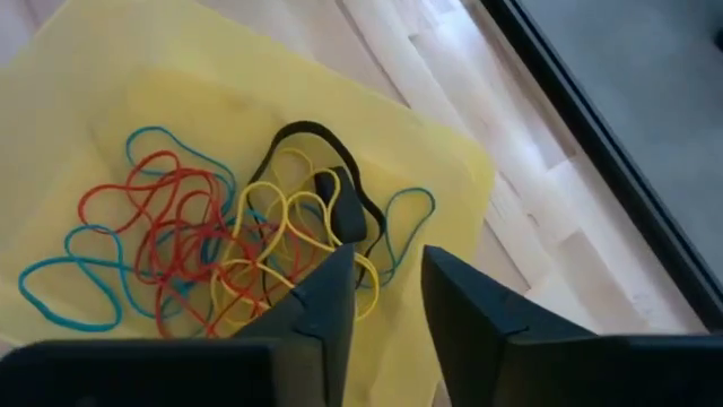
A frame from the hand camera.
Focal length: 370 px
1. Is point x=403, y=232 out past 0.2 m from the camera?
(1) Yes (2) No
1
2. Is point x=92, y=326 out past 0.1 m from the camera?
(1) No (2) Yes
2
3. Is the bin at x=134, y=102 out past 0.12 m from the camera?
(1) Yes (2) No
1
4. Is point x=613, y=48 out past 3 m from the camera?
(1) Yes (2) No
2
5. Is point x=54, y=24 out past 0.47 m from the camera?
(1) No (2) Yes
1
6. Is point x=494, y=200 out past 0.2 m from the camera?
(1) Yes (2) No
1
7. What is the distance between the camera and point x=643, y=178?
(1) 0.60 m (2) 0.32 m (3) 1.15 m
2
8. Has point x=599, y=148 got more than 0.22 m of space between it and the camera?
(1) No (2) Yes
2
